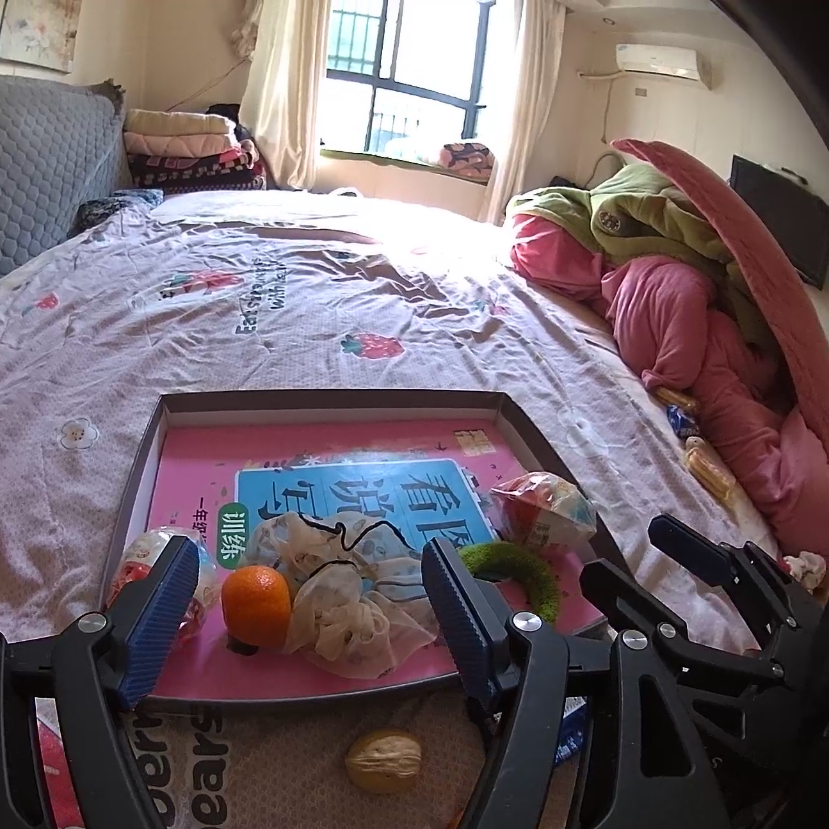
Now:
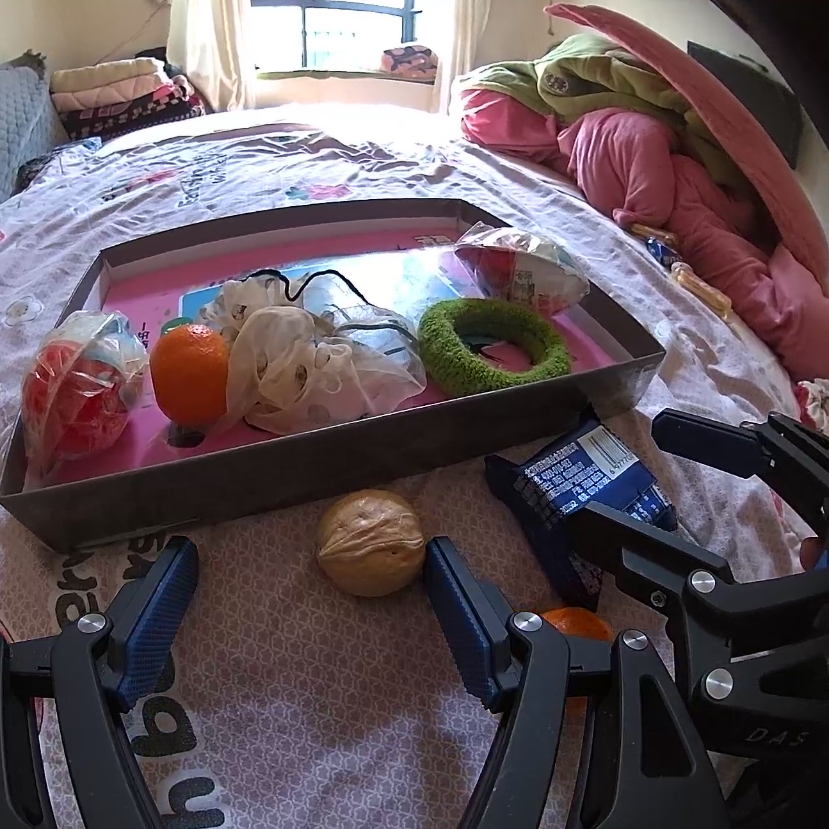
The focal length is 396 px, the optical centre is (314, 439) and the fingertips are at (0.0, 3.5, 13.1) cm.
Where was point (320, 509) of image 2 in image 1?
[344, 721]
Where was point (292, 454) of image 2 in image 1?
[333, 702]
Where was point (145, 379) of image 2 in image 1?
[215, 602]
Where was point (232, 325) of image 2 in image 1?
[294, 566]
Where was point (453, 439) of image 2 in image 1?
[451, 685]
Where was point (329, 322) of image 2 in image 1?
[374, 571]
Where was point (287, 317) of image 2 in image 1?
[344, 591]
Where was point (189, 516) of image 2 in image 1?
[246, 716]
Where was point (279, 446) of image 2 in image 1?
[325, 700]
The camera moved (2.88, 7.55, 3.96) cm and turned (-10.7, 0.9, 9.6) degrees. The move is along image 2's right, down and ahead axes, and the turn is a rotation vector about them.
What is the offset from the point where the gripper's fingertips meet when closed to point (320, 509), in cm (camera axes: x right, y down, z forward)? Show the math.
Same point in image 1: (344, 721)
Lens distortion: too large to triangulate
Depth ≈ 13.6 cm
Right of the camera = (x − centre x) × depth ÷ focal length = (320 − 314) × 13.6 ÷ 396 = 0.2 cm
Down from the camera = (y − centre y) × depth ÷ focal length = (509 − 439) × 13.6 ÷ 396 = 2.4 cm
From the fingertips = (right, down, depth) − fingertips = (0.2, 2.4, 13.6) − (0.0, 3.5, 13.1) = (0.2, -1.1, 0.5) cm
Between the fingers? maybe
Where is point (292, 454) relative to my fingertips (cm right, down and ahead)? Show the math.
Same point in image 1: (333, 702)
Lens distortion: too large to triangulate
Depth ≈ 11.8 cm
Right of the camera = (x − centre x) × depth ÷ focal length = (292 − 314) × 11.8 ÷ 396 = -0.7 cm
Down from the camera = (y − centre y) × depth ÷ focal length = (454 − 439) × 11.8 ÷ 396 = 0.4 cm
From the fingertips = (right, down, depth) − fingertips = (-0.7, 0.4, 11.8) − (0.0, 3.5, 13.1) = (-0.7, -3.1, -1.3) cm
Between the fingers? no
